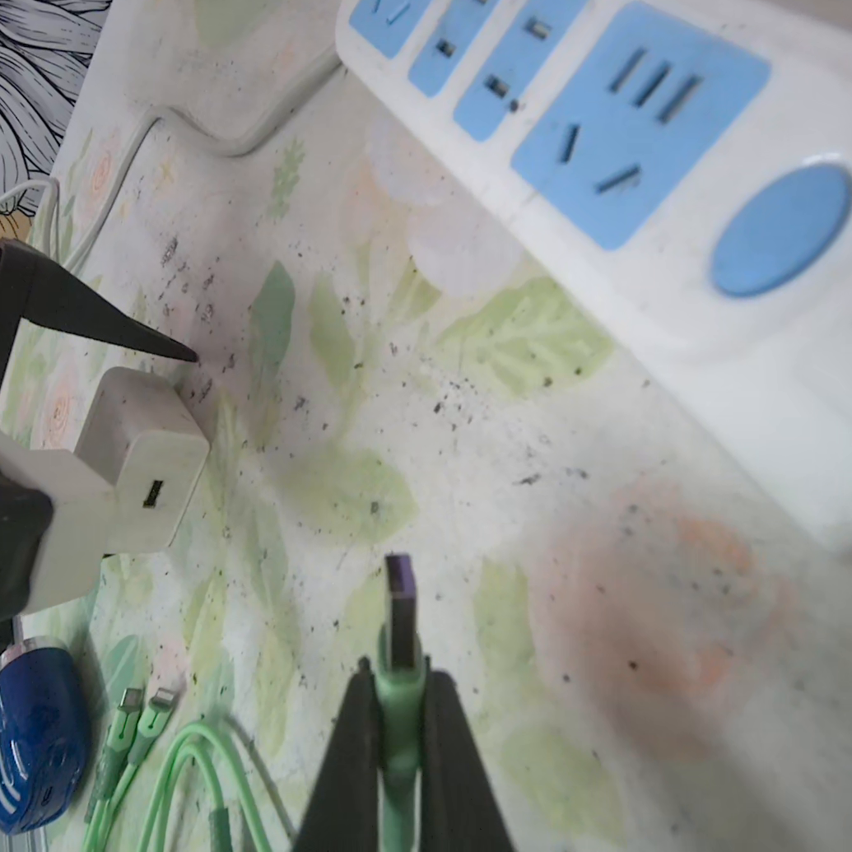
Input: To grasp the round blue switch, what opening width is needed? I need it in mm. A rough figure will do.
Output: 13 mm
